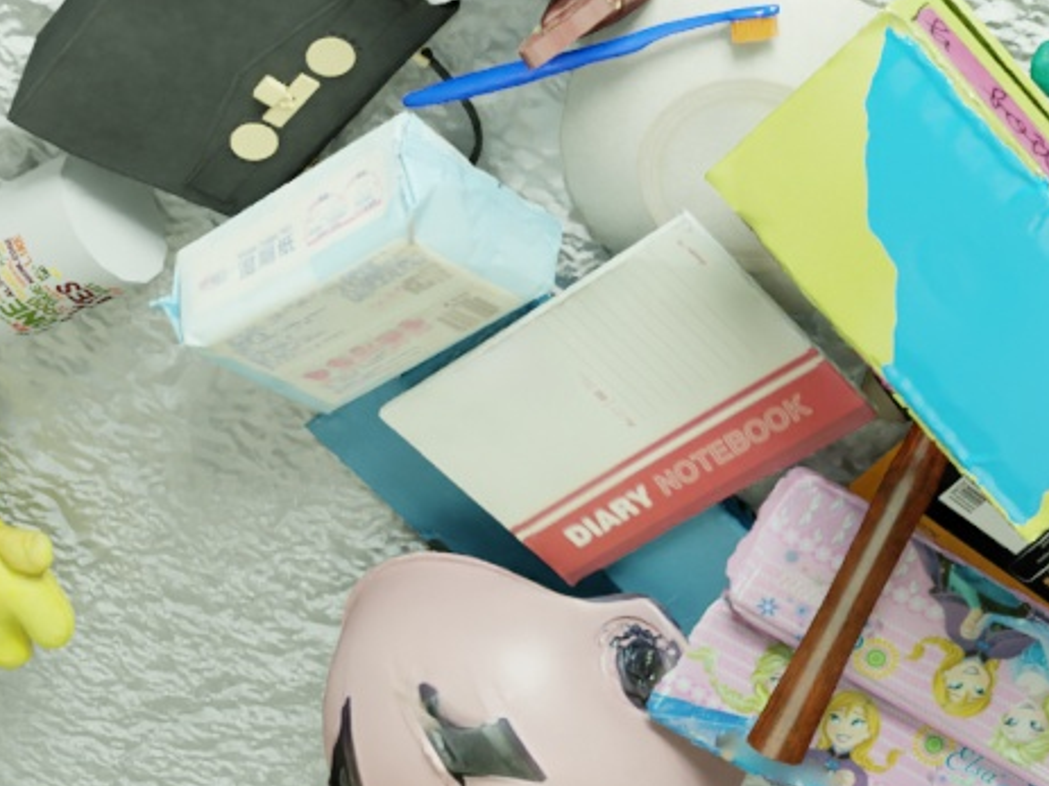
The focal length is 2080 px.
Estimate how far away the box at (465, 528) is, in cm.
113.0
